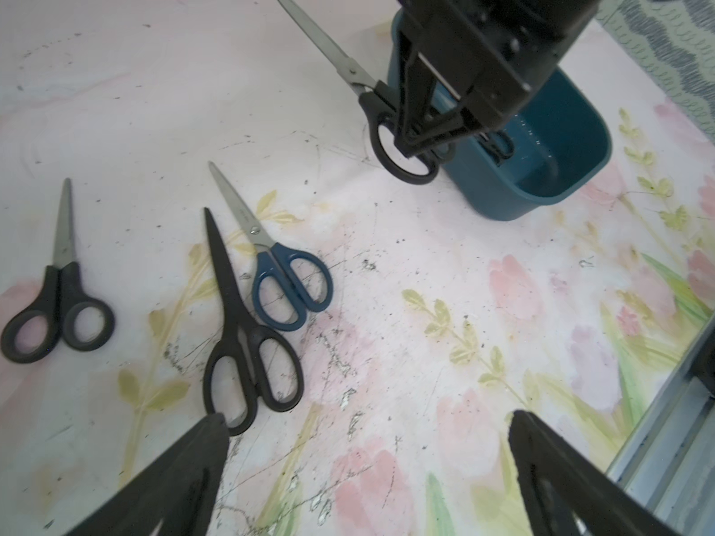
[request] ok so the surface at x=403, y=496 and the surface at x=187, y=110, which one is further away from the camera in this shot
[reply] the surface at x=187, y=110
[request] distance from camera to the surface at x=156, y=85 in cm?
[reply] approx. 30.4 centimetres
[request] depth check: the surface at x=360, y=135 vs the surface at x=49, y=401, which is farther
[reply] the surface at x=360, y=135
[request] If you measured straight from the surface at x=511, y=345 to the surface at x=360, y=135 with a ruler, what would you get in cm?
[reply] approx. 25.5 centimetres
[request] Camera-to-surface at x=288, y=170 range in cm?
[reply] approx. 30.1 centimetres
